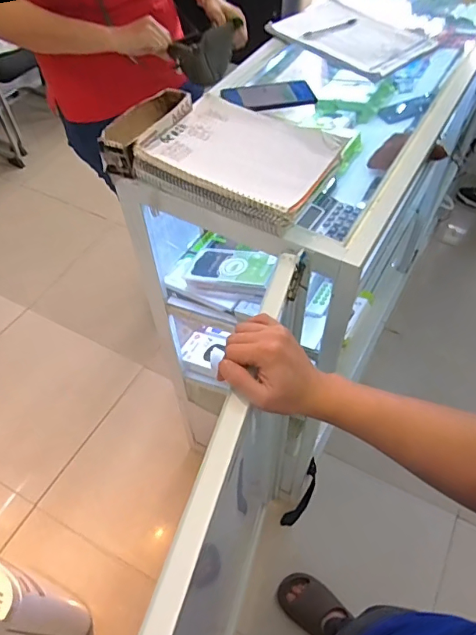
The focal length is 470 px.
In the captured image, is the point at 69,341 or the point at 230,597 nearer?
the point at 230,597

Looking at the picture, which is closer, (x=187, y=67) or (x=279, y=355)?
(x=279, y=355)

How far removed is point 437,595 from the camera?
1.216 m

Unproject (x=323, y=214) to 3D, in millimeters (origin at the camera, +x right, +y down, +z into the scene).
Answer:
(184, -221, 1001)

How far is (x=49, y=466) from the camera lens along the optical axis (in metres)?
1.577

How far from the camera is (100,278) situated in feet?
7.136

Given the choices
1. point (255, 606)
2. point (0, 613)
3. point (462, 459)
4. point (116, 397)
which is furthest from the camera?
point (116, 397)

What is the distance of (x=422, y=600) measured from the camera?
48.54 inches

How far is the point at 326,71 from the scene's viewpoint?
1346mm

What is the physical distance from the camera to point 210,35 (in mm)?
1124

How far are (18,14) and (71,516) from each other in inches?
52.66

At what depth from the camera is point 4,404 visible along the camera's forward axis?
1733 millimetres

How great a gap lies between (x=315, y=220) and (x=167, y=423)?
3.287ft

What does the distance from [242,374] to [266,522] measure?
3.613ft

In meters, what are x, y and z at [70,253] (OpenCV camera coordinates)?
(-0.799, -0.305, 2.247)

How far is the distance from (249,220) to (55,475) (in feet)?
4.235

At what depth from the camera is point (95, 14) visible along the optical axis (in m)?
1.094

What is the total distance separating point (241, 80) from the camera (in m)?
0.942

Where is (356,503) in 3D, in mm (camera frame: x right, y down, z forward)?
(349, 547, 1342)

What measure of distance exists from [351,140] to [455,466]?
1.011 meters

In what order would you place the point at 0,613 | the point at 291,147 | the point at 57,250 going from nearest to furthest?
the point at 291,147, the point at 0,613, the point at 57,250

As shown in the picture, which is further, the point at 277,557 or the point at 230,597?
the point at 277,557

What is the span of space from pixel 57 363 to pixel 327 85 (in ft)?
4.506
